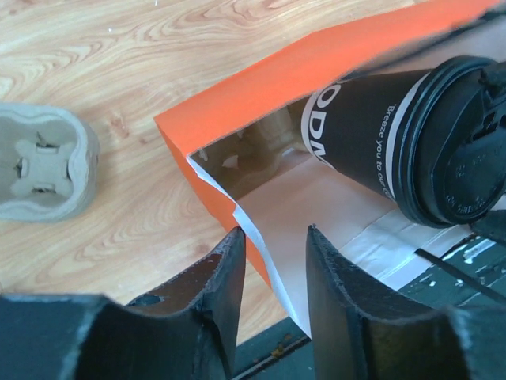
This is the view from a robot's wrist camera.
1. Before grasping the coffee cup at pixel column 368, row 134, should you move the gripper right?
yes
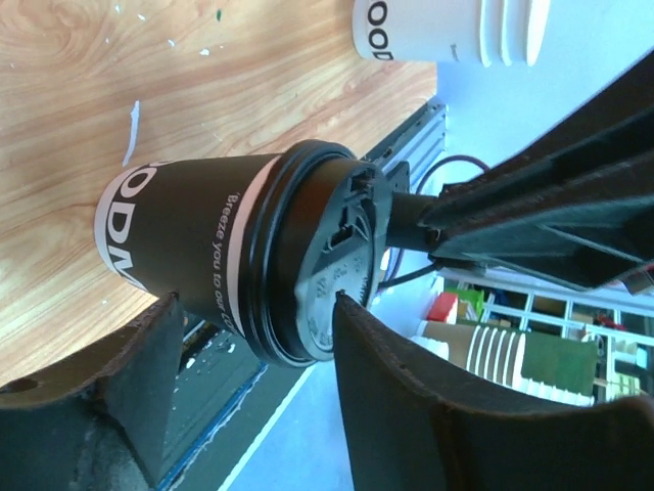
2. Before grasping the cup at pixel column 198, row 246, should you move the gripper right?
no
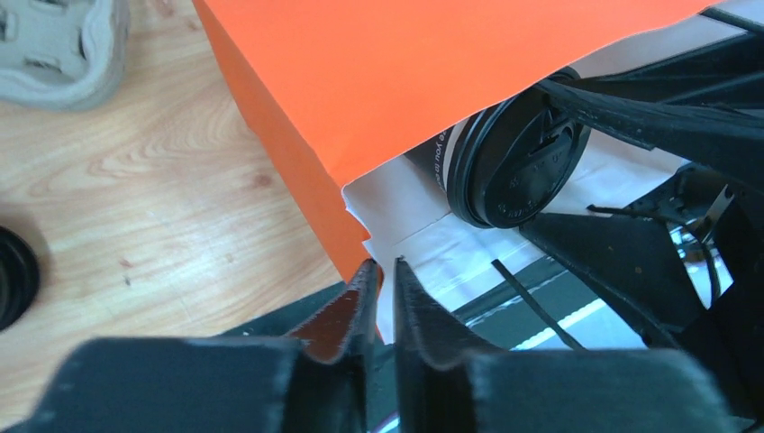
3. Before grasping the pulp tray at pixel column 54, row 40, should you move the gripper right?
no
